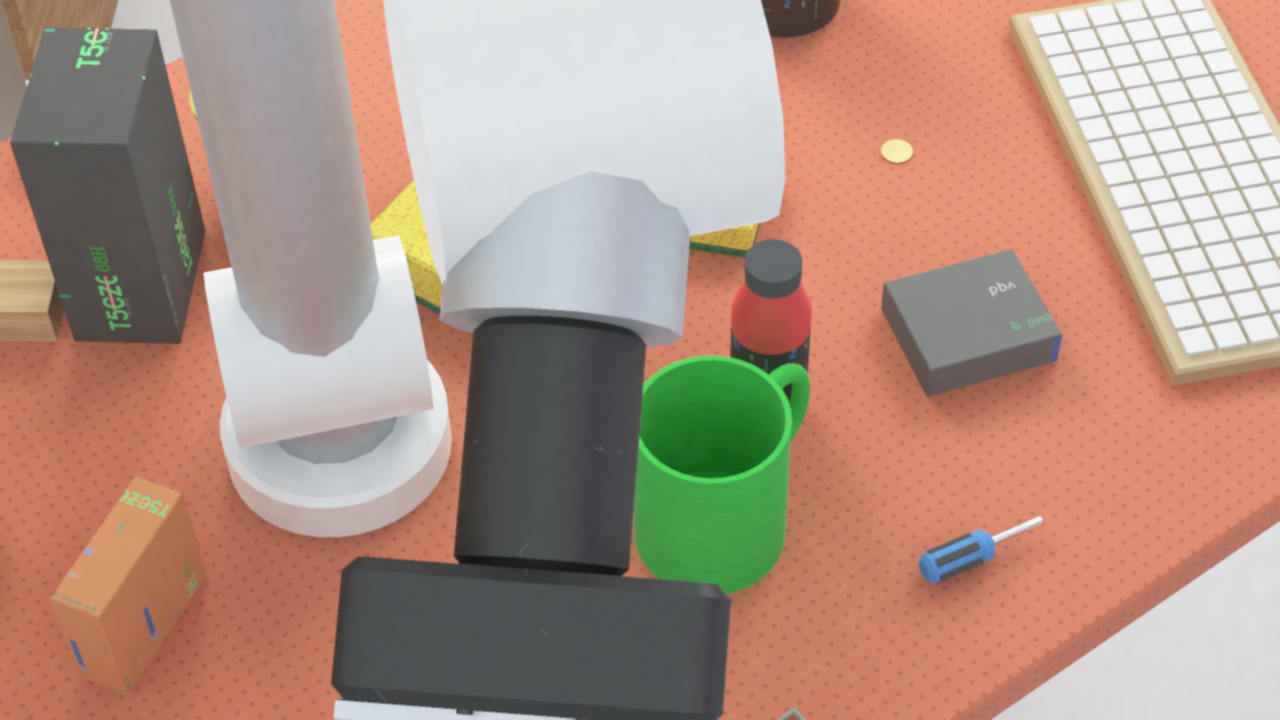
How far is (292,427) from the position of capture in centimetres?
117.9

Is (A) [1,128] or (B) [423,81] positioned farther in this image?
(A) [1,128]

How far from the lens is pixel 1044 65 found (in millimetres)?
1439

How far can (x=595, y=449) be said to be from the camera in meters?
0.66

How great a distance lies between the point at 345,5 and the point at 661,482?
0.50 meters

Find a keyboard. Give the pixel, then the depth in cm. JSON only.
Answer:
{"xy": [1171, 170], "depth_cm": 137.6}

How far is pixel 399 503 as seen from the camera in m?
1.23

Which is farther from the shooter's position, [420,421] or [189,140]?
[189,140]

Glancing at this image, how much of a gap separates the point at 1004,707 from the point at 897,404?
18.8 cm

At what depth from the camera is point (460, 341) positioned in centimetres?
132.4

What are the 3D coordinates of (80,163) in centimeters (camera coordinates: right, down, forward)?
(-29.4, -10.3, 121.0)

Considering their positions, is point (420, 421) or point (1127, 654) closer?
point (420, 421)

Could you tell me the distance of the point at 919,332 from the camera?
4.232 ft

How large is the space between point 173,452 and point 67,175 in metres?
0.17

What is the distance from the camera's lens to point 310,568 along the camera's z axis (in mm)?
1226

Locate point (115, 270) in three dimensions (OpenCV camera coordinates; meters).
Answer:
(-0.291, -0.050, 1.276)

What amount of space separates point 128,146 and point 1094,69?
0.60m

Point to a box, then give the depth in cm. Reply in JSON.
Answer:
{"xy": [129, 585], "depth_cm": 114.2}

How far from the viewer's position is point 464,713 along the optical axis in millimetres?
647
